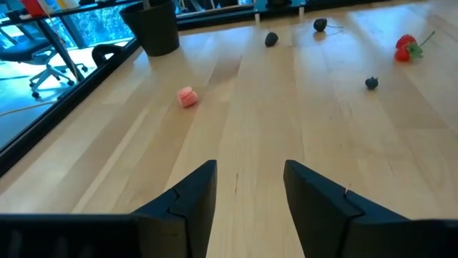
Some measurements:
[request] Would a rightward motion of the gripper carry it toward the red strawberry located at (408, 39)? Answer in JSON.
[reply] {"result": true}
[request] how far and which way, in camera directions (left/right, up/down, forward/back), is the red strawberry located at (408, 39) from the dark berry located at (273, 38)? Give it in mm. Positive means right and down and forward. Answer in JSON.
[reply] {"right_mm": 177, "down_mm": 46, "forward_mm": -116}
